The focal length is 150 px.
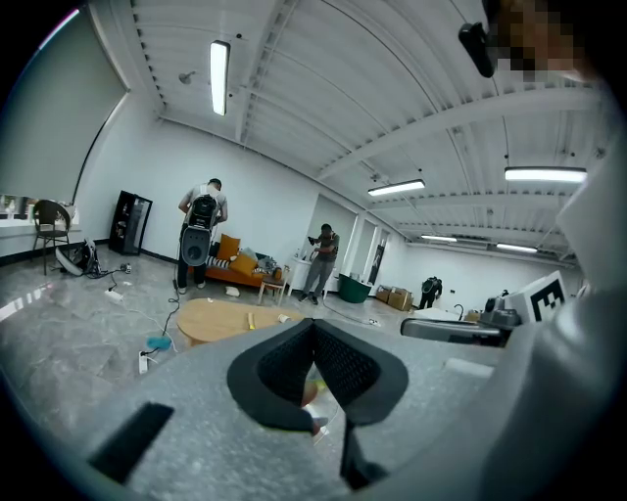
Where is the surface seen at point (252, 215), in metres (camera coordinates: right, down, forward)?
(-1.262, -0.638, 2.891)

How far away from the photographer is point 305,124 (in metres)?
1.934

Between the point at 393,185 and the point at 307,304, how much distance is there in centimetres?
274.2

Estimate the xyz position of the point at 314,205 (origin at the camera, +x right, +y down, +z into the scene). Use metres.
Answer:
(0.032, -1.006, 3.575)

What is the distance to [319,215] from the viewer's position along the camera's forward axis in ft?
12.285

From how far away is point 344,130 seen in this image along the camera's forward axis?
1.859 meters

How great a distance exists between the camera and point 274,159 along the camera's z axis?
2819 mm

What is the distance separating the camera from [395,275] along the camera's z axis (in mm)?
5484

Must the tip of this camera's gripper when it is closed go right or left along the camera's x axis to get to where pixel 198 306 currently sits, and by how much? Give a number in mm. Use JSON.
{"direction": "left", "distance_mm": 789}

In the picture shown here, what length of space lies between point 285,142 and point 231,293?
2871 millimetres

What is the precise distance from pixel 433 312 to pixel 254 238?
3.812 meters

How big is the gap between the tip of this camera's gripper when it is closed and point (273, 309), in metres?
1.263

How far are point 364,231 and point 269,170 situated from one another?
3372mm

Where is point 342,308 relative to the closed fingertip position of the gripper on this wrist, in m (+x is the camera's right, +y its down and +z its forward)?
(0.619, 1.307, 2.959)

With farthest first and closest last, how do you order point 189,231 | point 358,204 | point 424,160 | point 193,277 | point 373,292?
1. point 373,292
2. point 358,204
3. point 193,277
4. point 424,160
5. point 189,231

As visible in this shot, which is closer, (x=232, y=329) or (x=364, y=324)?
(x=232, y=329)

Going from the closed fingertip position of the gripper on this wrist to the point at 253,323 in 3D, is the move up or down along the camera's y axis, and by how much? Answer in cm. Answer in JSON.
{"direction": "down", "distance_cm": 45.3}

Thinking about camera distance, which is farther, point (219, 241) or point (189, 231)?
point (219, 241)

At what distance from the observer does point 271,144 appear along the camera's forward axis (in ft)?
8.646

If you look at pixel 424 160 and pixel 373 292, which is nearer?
pixel 424 160

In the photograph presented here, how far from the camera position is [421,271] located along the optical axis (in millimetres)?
4877

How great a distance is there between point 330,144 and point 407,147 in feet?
4.070

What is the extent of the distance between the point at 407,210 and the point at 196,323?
15.857ft

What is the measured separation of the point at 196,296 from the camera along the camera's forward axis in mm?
1600

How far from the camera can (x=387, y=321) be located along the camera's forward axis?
2.875 m

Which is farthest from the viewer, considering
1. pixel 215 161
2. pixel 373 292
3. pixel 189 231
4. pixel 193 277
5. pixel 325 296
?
pixel 373 292

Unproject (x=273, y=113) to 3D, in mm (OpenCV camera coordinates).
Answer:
(-618, -2066, 1801)
